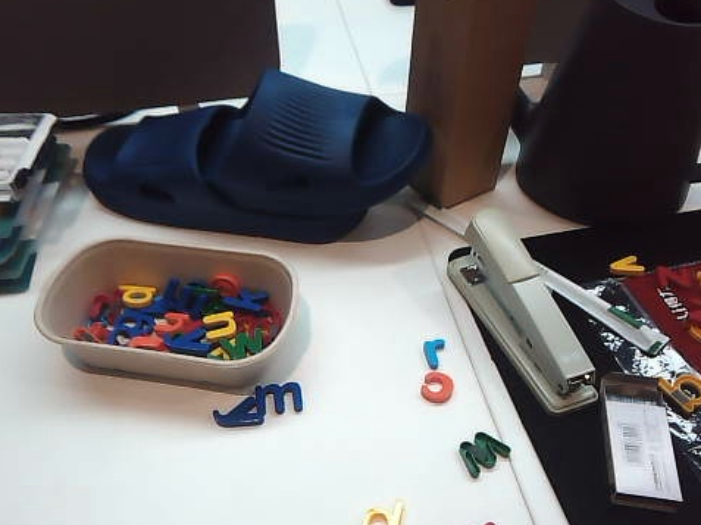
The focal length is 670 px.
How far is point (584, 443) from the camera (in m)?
0.442
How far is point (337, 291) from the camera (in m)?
0.551
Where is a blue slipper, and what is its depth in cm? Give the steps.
Location: (256, 155)
Edges: (246, 234), (266, 72)
Span in the image = √((266 − 246)² + (234 − 72)²) = 163 px
True span ≈ 13.3 cm
Depth = focal length × true span / span in the image = 670 × 13.3 / 163 = 54.7 cm
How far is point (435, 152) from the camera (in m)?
0.578
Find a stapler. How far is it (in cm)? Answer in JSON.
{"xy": [525, 311], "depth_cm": 46.6}
